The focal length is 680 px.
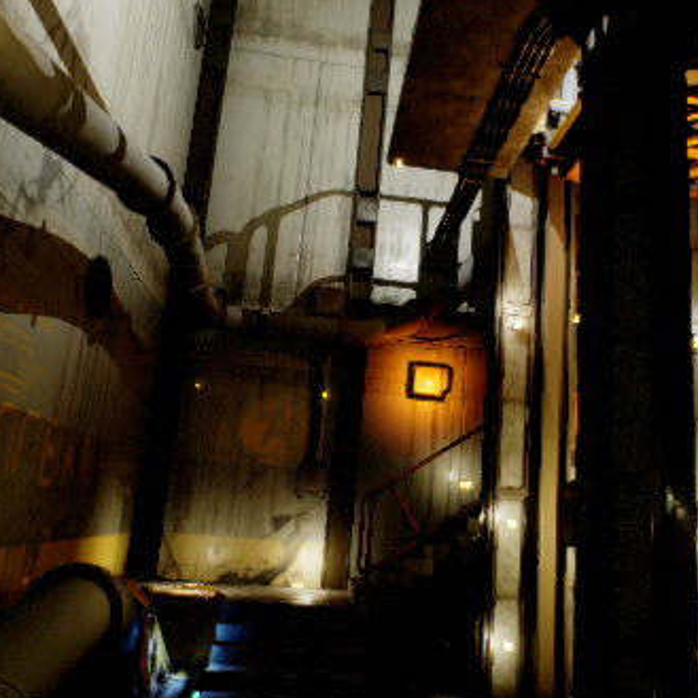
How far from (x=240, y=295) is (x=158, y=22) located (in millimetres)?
4878

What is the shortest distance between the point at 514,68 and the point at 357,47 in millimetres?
7489

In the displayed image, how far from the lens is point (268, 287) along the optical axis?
44.8ft

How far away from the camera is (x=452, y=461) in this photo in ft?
42.7

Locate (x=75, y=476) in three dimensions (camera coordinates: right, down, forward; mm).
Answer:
(-3547, 1678, 9165)

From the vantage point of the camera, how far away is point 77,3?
25.8 ft

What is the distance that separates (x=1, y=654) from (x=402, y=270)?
10.3m

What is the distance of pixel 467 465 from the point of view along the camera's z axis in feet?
42.7

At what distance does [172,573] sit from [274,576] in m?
1.80

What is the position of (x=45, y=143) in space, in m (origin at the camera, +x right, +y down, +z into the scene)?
(-2.15, -1.47, 5.08)

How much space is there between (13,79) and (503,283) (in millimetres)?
8375

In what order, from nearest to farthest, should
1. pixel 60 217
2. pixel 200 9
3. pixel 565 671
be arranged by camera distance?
pixel 60 217, pixel 565 671, pixel 200 9

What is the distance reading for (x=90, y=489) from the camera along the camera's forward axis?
9811 millimetres

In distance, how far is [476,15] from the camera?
776 cm

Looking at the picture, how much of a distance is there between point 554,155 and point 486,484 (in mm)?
5318

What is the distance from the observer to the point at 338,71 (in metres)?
14.9

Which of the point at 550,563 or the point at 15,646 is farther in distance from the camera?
the point at 550,563

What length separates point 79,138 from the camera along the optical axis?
17.0 feet

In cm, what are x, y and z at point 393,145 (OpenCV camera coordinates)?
(73, -316, 1063)

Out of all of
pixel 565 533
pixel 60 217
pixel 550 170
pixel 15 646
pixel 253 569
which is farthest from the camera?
pixel 253 569

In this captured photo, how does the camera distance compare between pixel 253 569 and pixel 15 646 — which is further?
pixel 253 569

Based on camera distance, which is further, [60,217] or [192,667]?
[192,667]

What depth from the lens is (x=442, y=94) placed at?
9235 mm
